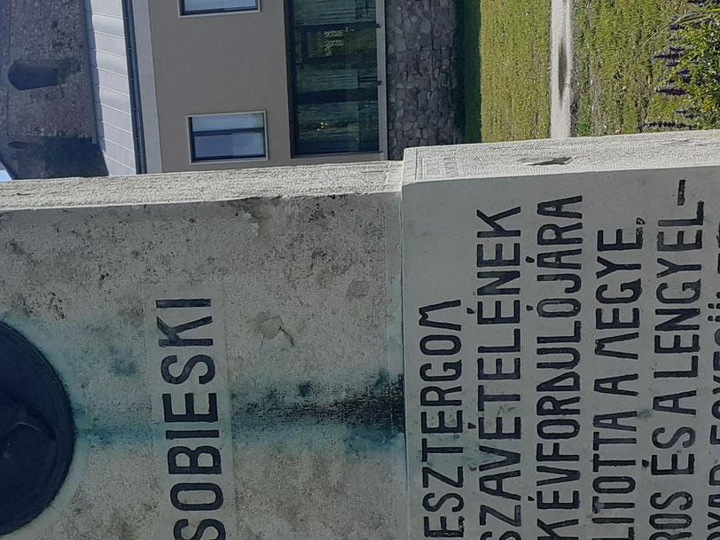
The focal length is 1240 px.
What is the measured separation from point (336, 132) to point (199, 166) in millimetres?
2475

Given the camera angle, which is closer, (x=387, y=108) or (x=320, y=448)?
(x=320, y=448)

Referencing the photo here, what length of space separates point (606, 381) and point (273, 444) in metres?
1.56

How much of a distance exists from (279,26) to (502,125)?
20.1 feet

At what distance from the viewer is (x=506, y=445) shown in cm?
587

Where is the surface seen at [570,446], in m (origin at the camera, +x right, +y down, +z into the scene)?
(0.96, 0.82, 5.84)

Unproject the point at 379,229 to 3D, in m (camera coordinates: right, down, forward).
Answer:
(0.08, -0.18, 5.76)

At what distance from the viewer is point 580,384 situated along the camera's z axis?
227 inches

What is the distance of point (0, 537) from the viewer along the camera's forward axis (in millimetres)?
6060

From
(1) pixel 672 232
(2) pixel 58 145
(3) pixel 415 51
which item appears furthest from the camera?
(2) pixel 58 145

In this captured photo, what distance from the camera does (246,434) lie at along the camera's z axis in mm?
5957

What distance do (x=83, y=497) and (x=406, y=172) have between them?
2.24 meters

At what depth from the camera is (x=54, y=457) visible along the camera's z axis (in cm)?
589

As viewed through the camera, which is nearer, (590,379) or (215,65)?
(590,379)

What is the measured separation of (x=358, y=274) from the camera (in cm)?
579

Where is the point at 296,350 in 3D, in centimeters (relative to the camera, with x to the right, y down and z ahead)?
(-30, 38, 587)

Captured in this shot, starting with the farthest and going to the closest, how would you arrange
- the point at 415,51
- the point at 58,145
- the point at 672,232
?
1. the point at 58,145
2. the point at 415,51
3. the point at 672,232

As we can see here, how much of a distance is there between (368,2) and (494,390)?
16.8 meters

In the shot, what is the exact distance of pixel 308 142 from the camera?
22413 millimetres

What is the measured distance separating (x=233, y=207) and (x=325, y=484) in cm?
142

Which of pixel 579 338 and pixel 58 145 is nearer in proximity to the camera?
pixel 579 338

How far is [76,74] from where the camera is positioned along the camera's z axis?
90.4ft

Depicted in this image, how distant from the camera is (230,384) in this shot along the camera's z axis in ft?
19.4
